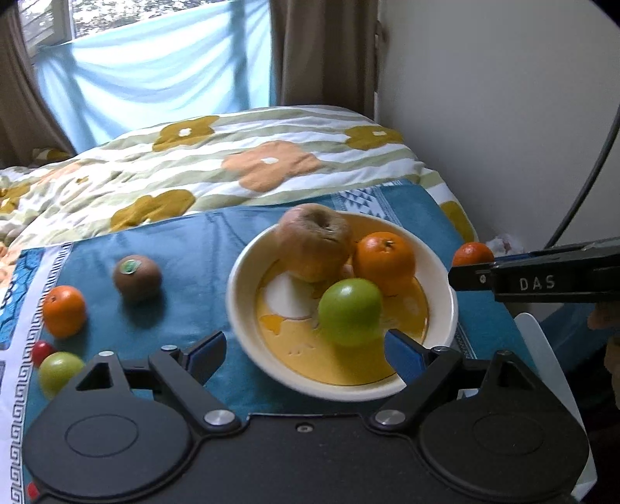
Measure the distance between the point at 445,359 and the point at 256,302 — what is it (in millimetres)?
199

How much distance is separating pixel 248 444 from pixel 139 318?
25.6 cm

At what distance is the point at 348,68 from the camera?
118.8 centimetres

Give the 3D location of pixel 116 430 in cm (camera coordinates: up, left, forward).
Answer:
(-3.7, 4.3, 4.8)

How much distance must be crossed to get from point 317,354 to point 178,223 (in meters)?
0.249

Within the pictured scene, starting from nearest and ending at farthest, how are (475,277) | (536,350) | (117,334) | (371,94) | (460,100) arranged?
1. (475,277)
2. (536,350)
3. (117,334)
4. (460,100)
5. (371,94)

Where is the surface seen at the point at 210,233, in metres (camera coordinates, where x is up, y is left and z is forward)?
(0.044, 0.115, 0.339)

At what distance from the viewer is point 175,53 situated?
1050mm

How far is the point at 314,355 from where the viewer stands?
231 millimetres

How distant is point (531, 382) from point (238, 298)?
218 mm

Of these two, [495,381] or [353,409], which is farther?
[353,409]

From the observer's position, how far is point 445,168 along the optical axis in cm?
94.5

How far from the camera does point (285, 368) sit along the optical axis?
0.211m

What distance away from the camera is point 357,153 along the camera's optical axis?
2.832 ft

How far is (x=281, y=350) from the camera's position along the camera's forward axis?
233mm

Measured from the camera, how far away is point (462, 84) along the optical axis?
0.711 metres

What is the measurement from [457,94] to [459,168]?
10.50 inches

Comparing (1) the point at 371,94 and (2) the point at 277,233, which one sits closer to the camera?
(2) the point at 277,233

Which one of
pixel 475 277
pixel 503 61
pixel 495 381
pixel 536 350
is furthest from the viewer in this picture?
pixel 503 61

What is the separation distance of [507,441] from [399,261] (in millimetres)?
207

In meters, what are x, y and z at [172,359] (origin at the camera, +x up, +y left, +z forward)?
(-0.032, 0.046, 0.090)

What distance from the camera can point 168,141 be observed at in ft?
3.183
